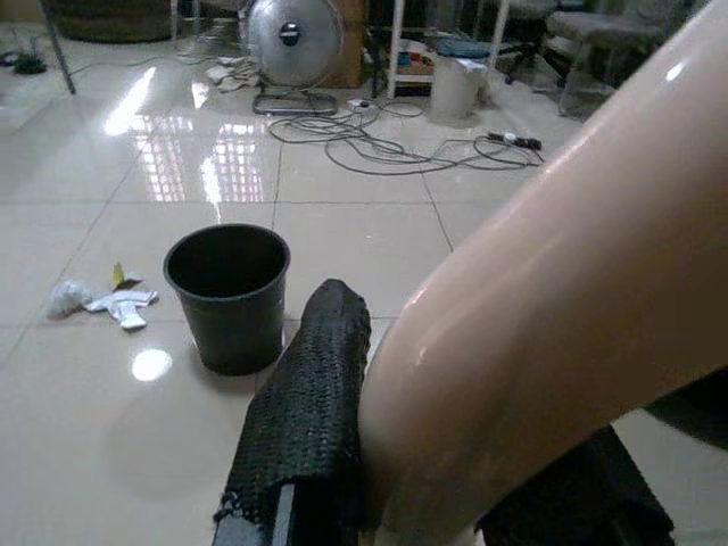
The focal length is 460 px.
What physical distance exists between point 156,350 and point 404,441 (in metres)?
0.991

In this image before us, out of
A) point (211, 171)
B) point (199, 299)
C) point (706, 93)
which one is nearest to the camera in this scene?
point (706, 93)

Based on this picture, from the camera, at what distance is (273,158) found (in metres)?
1.610

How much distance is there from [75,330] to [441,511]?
110.5 cm

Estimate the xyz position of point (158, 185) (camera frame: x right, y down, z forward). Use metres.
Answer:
(-0.639, -0.257, 1.427)

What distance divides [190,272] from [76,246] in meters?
0.522

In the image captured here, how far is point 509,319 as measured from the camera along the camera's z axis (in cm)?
6.6

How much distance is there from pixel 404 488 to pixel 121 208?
146.1cm

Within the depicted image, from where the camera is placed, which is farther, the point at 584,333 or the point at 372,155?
the point at 372,155

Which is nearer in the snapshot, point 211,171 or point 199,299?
point 199,299

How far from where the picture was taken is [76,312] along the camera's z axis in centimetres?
100.9

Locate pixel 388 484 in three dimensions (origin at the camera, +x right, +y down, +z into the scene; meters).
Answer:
(0.003, 0.029, 0.061)

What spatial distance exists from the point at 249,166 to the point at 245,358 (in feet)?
2.874

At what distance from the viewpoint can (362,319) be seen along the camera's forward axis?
0.094m

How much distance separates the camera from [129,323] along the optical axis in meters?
0.976

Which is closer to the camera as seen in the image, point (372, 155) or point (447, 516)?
point (447, 516)

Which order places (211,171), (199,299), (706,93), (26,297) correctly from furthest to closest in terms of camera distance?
(211,171) → (26,297) → (199,299) → (706,93)

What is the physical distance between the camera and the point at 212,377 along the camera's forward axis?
90.1cm

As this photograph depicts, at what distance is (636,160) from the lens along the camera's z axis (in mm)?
57

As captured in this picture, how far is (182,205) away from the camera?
1352mm

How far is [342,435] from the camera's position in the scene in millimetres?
60

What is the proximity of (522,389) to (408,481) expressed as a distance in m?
0.021

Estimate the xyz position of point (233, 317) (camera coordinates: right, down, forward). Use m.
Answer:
(-0.226, 0.085, 0.798)
